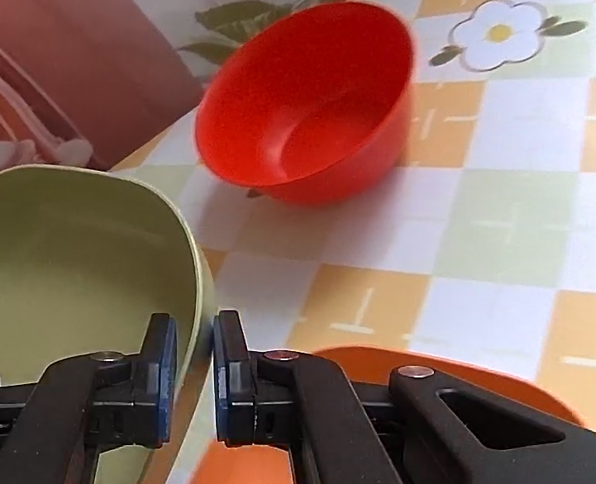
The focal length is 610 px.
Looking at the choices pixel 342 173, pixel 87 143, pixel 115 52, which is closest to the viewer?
pixel 342 173

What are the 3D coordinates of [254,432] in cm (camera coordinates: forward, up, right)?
(9.9, -3.1, -0.6)

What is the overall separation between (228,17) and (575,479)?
506 mm

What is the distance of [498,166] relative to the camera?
273 millimetres

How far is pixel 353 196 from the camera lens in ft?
0.99

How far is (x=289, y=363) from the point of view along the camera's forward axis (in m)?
0.10

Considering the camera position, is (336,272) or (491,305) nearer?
(491,305)

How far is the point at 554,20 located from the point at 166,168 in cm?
25.2

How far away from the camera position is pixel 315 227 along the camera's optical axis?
0.30 metres

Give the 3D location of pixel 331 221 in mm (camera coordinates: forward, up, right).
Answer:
(302, 10, 16)

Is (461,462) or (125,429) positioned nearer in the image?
(461,462)

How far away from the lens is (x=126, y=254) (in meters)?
0.19

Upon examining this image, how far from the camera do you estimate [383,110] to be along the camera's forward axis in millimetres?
320

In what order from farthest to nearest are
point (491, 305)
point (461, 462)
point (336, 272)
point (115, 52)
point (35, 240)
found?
point (115, 52), point (336, 272), point (491, 305), point (35, 240), point (461, 462)

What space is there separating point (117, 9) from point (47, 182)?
319 millimetres

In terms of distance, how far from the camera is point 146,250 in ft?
0.63

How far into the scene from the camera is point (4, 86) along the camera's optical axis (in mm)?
460

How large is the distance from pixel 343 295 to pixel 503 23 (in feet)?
0.58

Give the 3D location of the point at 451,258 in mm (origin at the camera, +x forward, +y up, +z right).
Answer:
(262, -8, 66)

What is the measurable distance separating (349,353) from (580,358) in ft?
0.30

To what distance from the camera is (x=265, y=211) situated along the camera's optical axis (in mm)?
325

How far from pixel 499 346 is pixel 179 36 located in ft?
1.28

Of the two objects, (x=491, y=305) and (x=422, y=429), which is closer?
(x=422, y=429)
